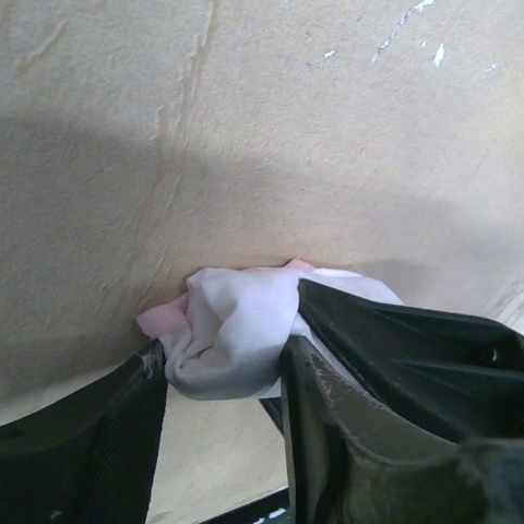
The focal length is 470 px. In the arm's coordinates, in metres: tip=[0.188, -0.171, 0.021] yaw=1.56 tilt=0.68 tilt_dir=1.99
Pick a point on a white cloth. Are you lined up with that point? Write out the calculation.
White cloth: pixel (231, 333)
Where the gripper would land if it went straight down: (234, 345)
Offset right in the image: about -0.004 m
Offset up in the image: about 0.010 m
Image right, in the arm's axes = (cos(yaw), sin(yaw)) = (cos(1.56), sin(1.56)) = (0.011, 1.000)
Image up, in the arm's axes = (-sin(yaw), cos(yaw)) = (-1.000, 0.011)
Move = offset right * image right + offset up * image up = -0.004 * (0.011, 1.000) + 0.010 * (-1.000, 0.011) = (-0.010, -0.004) m
Target = tip + move = (0.188, -0.171) + (-0.010, -0.004) = (0.178, -0.175) m
Distance to move = sqrt((-0.010)^2 + (-0.004)^2) = 0.011 m
Lined up (within 0.02 m)? 0.011 < 0.02, so yes
